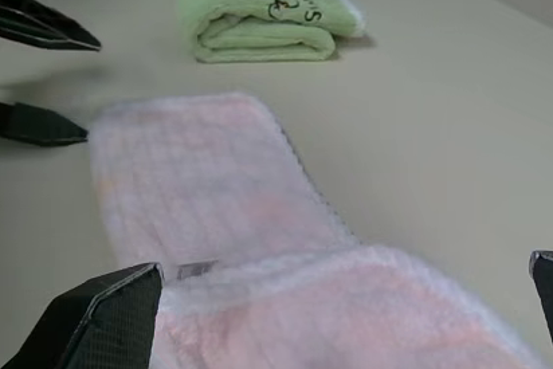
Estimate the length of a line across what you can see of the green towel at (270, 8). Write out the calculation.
Physical span ≈ 15.4 cm
Opposite edges: (177, 8), (355, 8)
Span in the image = 355 - 177 = 178 px
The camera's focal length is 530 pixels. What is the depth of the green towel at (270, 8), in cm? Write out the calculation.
Depth = focal length × physical span / span in the image = 530 × 15.4 / 178 = 45.9 cm
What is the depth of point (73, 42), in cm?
30.8
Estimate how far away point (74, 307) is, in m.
0.073
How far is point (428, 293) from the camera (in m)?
0.229
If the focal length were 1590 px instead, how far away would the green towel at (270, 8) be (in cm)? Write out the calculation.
Depth = focal length × physical span / span in the image = 1590 × 15.4 / 178 = 137.6 cm
